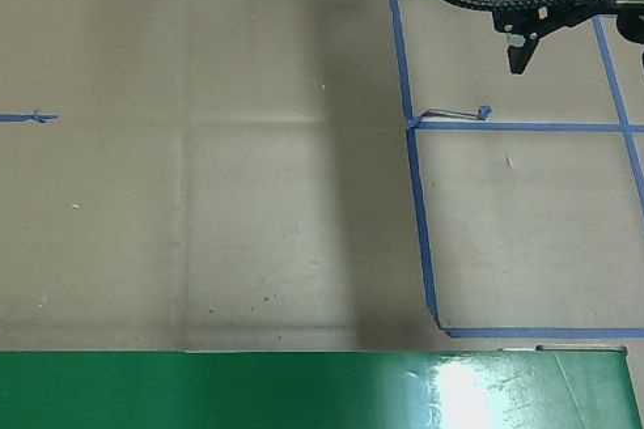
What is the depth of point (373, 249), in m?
0.91
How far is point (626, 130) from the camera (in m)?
0.99
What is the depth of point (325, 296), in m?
0.88
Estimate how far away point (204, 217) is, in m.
0.92
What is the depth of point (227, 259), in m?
0.90
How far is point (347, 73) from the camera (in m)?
1.02
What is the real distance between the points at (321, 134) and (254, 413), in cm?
34.4
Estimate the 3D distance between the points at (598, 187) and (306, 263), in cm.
32.4
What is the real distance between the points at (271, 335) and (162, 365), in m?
0.13
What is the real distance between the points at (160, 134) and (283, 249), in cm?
18.5
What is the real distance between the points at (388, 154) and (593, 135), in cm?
22.9
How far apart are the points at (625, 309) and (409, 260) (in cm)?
21.6
